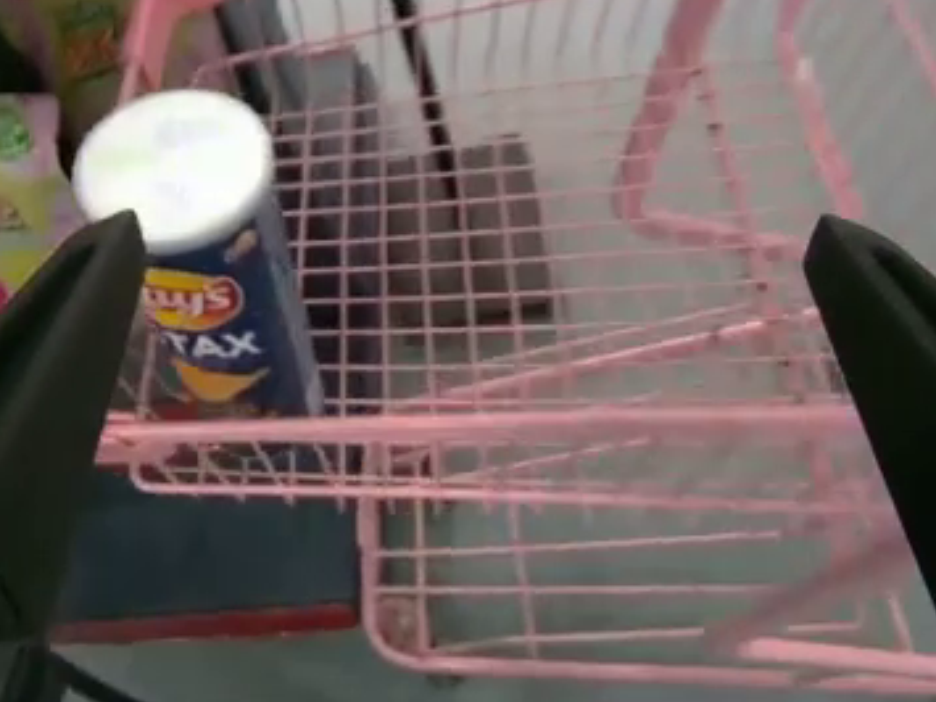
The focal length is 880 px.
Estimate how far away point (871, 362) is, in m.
0.11
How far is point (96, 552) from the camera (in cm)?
99.4
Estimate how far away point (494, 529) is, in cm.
98.4
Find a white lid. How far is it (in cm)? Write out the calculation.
Location: (177, 154)
Edge pixels: (79, 203), (269, 139)
Size in the image = sqrt((269 - 79)^2 + (203 - 139)^2) = 200 px
Real size ≈ 6.9 cm
Distance from the camera = focal length * real size / size in the image = 880 * 6.9 / 200 = 30.4 cm
